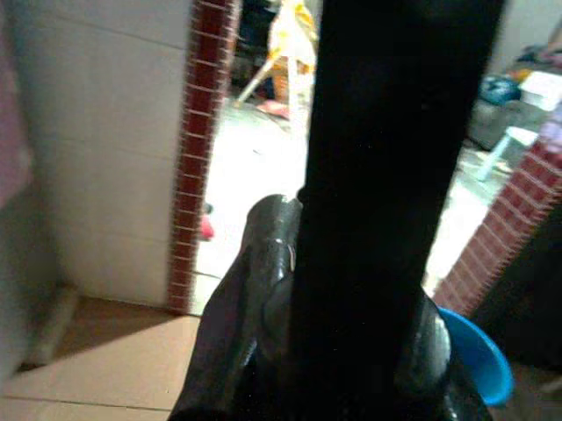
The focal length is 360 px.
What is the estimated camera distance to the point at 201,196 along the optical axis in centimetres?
84.6

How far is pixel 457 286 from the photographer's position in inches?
45.43

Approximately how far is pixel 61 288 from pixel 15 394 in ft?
0.79

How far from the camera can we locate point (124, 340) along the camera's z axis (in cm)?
92.9

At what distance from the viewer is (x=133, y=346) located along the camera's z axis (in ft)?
3.03

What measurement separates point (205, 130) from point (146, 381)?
0.62m

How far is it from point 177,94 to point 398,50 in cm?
74.6

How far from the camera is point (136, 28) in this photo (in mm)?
661

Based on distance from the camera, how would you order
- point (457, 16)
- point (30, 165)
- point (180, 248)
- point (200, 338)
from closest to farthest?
point (457, 16) < point (200, 338) < point (30, 165) < point (180, 248)

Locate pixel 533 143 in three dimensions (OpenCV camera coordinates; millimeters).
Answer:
(668, -178, 955)

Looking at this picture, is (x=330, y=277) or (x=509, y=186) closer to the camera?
(x=330, y=277)

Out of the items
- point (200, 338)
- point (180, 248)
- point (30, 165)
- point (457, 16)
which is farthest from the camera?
point (180, 248)

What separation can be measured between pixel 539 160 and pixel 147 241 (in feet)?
3.41

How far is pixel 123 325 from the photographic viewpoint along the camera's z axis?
96.3 cm

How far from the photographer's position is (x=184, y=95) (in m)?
0.72

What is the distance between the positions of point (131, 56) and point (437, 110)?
2.509 feet

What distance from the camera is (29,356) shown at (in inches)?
32.55

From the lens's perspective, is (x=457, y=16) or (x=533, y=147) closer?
(x=457, y=16)

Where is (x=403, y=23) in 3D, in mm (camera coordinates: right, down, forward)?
(16, -25, 48)

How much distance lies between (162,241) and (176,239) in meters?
0.04

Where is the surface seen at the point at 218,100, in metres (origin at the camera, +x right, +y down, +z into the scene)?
(-0.134, -0.222, 0.726)

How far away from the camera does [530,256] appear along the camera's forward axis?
3.205 ft

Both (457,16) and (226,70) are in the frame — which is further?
(226,70)
